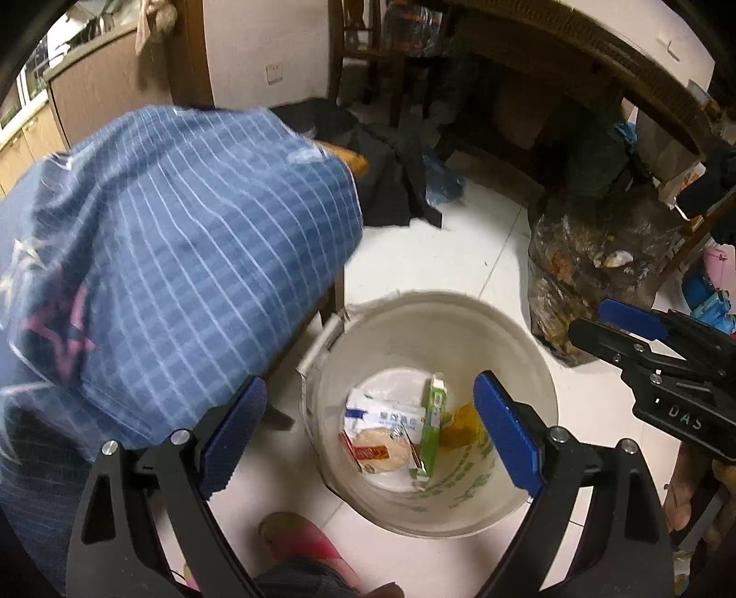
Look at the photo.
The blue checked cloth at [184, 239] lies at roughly 14.9 centimetres from the camera.
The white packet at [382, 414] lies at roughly 39.9 centimetres from the camera.
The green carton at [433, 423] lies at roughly 40.4 centimetres from the camera.
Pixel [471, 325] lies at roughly 32.7 centimetres from the camera.
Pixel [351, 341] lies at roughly 28.3 centimetres from the camera.
